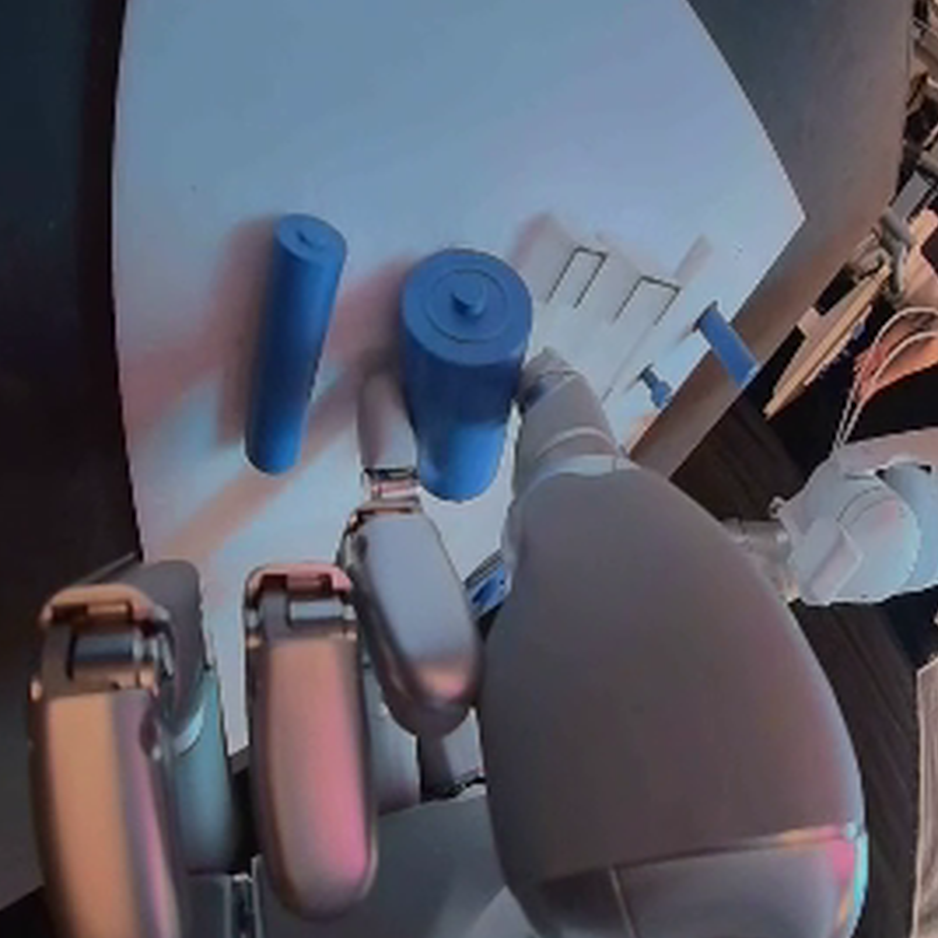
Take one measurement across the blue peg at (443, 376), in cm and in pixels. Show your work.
Actual span ≈ 2.9 cm
Endpoints: (400, 376), (519, 376)
Apparent span = 519 - 400 = 119 px
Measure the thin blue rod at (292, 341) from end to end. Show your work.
Actual span ≈ 5.0 cm
Endpoints: (270, 474), (313, 218)
Apparent span = √((313 - 270)² + (474 - 218)²) = 260 px
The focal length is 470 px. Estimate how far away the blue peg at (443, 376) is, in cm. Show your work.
Distance from the camera = focal length · actual span / apparent span = 470 · 2.9 / 119 = 11.5 cm
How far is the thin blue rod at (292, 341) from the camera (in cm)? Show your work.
Distance from the camera = focal length · actual span / apparent span = 470 · 5.0 / 260 = 9.0 cm
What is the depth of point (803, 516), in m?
0.362
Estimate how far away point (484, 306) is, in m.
0.107
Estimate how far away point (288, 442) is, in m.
0.105
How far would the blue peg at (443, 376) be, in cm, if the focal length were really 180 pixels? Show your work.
Distance from the camera = focal length · actual span / apparent span = 180 · 2.9 / 119 = 4.4 cm
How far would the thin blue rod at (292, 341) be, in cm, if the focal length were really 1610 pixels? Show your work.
Distance from the camera = focal length · actual span / apparent span = 1610 · 5.0 / 260 = 31.0 cm
